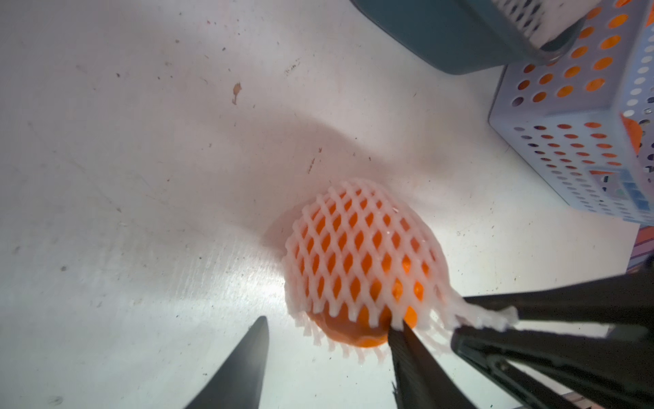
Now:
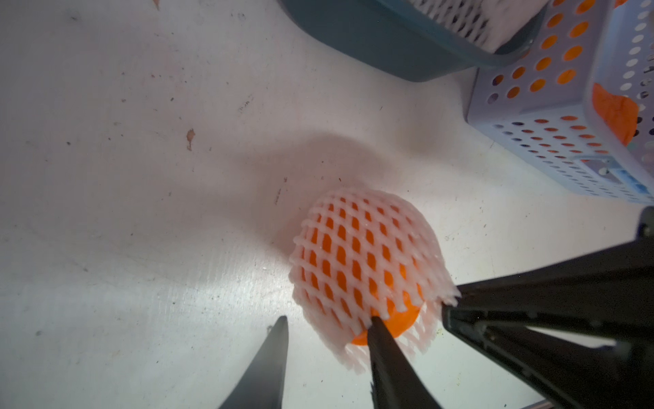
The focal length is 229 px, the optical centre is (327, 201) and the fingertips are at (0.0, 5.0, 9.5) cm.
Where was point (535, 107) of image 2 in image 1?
[561, 111]
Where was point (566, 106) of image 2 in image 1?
[594, 111]
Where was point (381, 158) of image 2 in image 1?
[409, 144]
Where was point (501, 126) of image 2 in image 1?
[522, 129]
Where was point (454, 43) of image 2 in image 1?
[504, 28]
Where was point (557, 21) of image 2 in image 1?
[588, 33]
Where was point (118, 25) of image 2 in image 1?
out of view
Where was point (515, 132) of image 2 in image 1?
[534, 137]
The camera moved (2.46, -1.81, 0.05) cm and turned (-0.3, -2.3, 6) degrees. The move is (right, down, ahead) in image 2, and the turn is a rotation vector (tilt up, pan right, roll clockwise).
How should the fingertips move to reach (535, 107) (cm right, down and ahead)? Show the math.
In image 1: (561, 111)
Lens distortion: small
With the camera's turn undone = (561, 111) rotated by (0.3, 2.3, -6) degrees = (570, 80)
Disparity in x = 570 - 535 = 35 px
Pixels from centre = 570 - 327 = 243 px
Depth = (focal length × move right - pixels from centre × move ahead) / disparity = (229 × 2.46 - 243 × 0.05) / 35 = (563.34 - 12.15) / 35 = 551.19 / 35 = 15.7 cm
Right of the camera ≈ 14.3 cm
Down from the camera ≈ -6.0 cm
From the fingertips = (right, down, depth) - fingertips = (14.3, -6.0, 15.7) - (0.0, 5.0, 9.5) = (14.3, -11.0, 6.2) cm
Would the fingertips close on that exact spot? no
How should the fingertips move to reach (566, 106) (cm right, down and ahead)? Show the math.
In image 1: (594, 111)
Lens distortion: small
With the camera's turn undone = (594, 111) rotated by (0.3, 2.3, -6) degrees = (606, 76)
Disparity in x = 606 - 566 = 40 px
Pixels from centre = 606 - 327 = 279 px
Depth = (focal length × move right - pixels from centre × move ahead) / disparity = (229 × 2.46 - 279 × 0.05) / 40 = (563.34 - 13.95) / 40 = 549.39 / 40 = 13.7 cm
Right of the camera ≈ 14.4 cm
Down from the camera ≈ -5.4 cm
From the fingertips = (right, down, depth) - fingertips = (14.4, -5.4, 13.7) - (0.0, 5.0, 9.5) = (14.4, -10.4, 4.2) cm
Would the fingertips close on that exact spot? no
